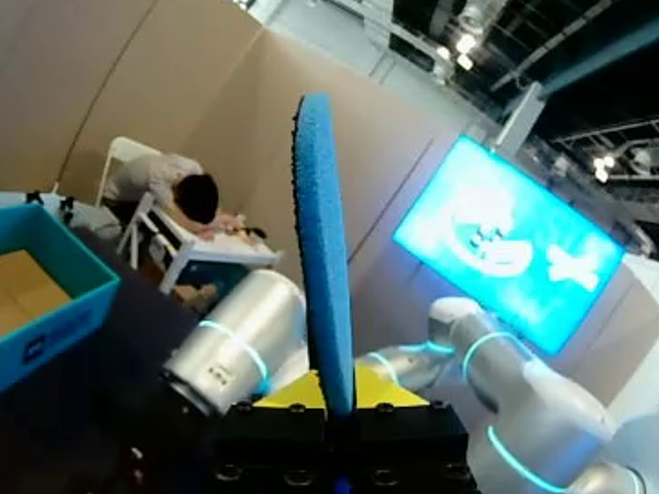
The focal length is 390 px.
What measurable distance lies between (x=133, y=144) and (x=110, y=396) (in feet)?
6.012

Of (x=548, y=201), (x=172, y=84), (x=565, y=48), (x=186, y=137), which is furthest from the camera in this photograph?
(x=565, y=48)

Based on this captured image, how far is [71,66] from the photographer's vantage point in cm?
166.9

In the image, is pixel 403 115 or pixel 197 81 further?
pixel 197 81

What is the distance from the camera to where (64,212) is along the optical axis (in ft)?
6.947

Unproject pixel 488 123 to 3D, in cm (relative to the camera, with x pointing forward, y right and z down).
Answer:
(757.6, 347.0, -266.5)

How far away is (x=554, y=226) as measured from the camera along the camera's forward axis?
1610 mm

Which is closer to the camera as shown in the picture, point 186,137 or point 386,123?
point 386,123

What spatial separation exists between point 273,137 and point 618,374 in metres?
2.922

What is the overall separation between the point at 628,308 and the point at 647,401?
2.494ft

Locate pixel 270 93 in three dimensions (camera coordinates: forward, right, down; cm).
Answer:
(243.2, -40.7, -102.3)

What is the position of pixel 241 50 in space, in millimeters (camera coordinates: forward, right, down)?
(2471, -654, -1404)

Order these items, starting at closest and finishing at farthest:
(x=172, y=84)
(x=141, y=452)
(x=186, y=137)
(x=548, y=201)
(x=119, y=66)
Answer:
(x=141, y=452)
(x=548, y=201)
(x=119, y=66)
(x=172, y=84)
(x=186, y=137)

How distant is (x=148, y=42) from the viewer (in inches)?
78.62

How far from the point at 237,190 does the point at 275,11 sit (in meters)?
7.427

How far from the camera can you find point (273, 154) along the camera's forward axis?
7.998 feet

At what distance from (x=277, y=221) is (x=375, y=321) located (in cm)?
87.7

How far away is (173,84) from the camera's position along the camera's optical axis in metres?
2.298

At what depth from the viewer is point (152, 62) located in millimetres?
2097

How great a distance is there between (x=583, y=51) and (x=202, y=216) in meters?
5.549

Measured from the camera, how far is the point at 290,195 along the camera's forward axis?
2414 mm

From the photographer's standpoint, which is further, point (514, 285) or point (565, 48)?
point (565, 48)

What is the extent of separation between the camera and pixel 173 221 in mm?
1678
